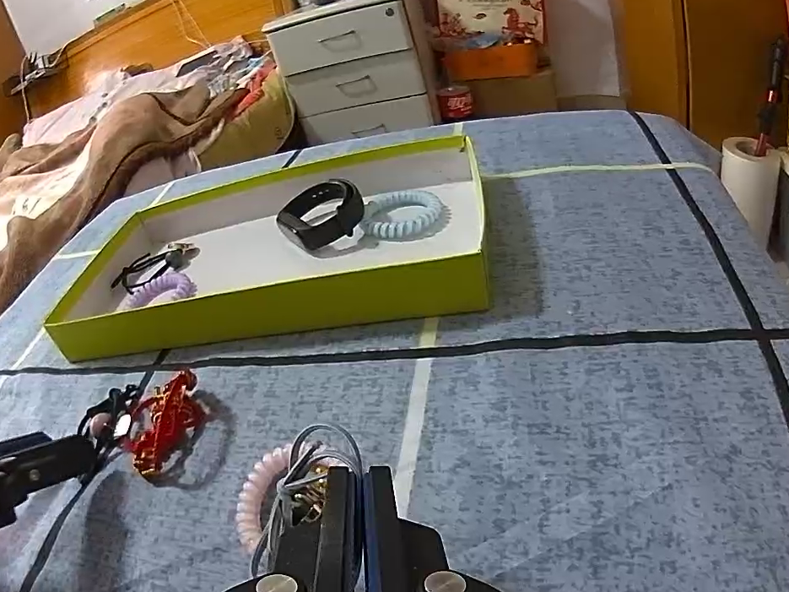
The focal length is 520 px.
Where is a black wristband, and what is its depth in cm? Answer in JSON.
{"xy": [330, 229], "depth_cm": 30.6}
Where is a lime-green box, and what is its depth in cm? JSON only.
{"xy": [381, 290], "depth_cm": 24.2}
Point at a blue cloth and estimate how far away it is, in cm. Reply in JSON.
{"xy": [634, 442], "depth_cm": 16.7}
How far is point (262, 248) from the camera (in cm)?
34.8
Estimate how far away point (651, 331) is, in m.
0.200
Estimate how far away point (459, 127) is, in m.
0.417
